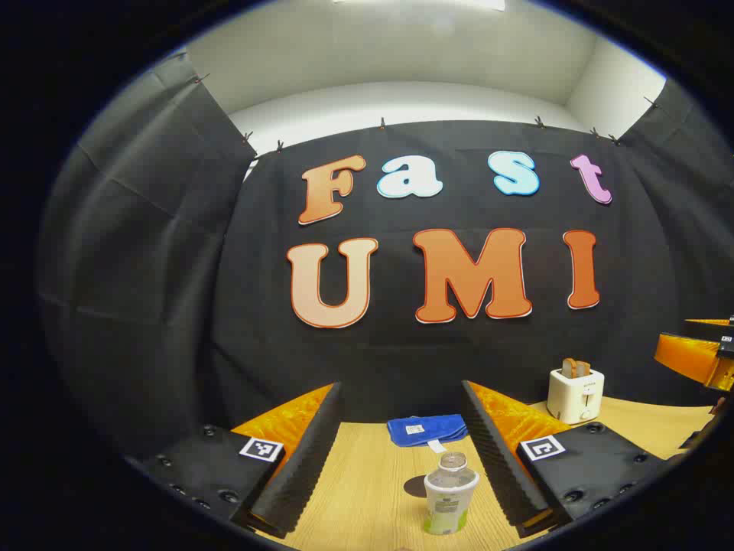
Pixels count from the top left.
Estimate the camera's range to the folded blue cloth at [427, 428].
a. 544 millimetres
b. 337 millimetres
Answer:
a
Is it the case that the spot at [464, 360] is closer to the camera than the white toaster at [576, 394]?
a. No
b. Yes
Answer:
a
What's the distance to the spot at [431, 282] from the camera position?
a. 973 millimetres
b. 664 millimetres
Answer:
b
